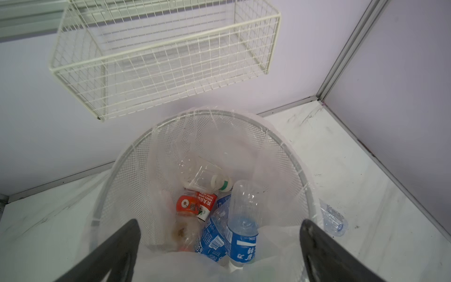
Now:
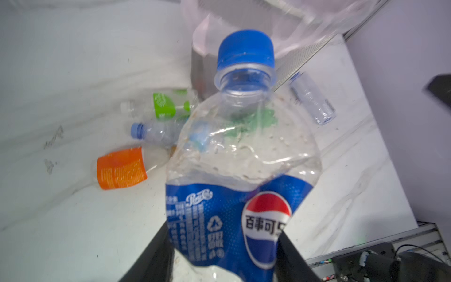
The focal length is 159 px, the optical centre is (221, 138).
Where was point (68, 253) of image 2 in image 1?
out of view
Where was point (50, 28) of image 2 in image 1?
[42, 247]
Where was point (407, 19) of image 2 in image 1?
[375, 77]
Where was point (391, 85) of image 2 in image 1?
[396, 141]
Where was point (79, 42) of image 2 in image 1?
[67, 251]
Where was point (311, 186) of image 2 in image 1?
moved
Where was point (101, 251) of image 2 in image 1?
out of view
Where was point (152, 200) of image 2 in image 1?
out of view
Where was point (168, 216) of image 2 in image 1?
moved
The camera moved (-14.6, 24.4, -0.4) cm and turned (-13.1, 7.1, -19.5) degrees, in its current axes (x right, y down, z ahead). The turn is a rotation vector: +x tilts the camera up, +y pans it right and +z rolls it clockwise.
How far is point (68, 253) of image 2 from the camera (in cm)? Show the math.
Same point in image 1: out of view, so can't triangulate
Estimated depth ≈ 27.1 cm
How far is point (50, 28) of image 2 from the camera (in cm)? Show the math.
Same point in image 1: (42, 247)
Lens distortion: small, but non-square pixels can throw off triangulation
Estimated depth ≈ 37.8 cm
